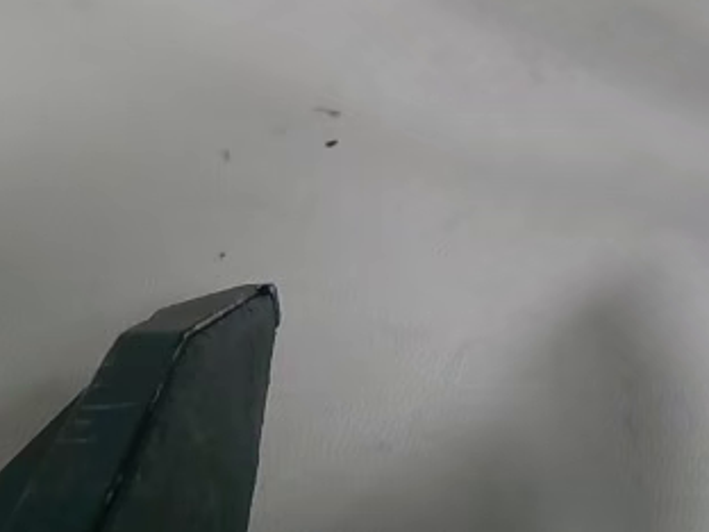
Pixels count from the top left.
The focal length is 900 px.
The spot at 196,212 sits 0.139 metres from the camera.
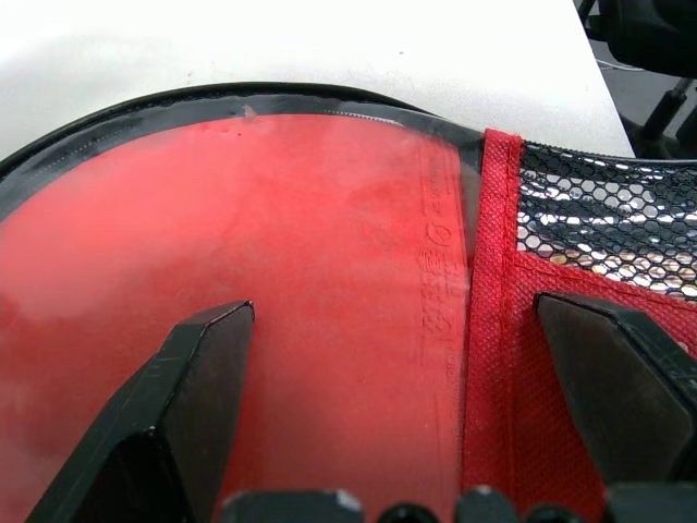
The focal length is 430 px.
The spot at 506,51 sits 0.195 metres from the camera.
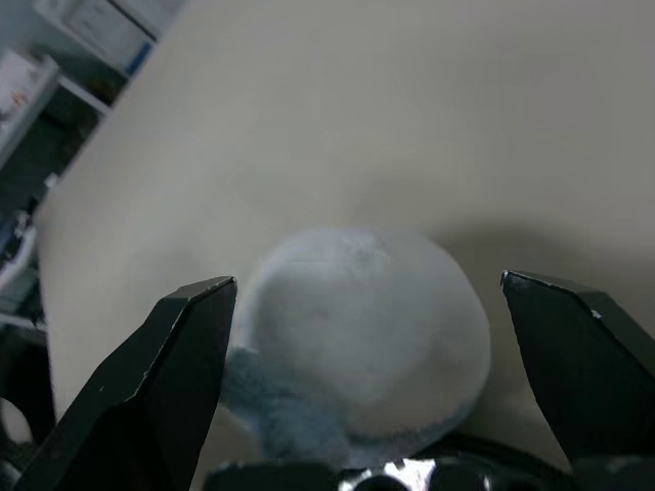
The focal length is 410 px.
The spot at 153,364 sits 0.062 metres from the camera.
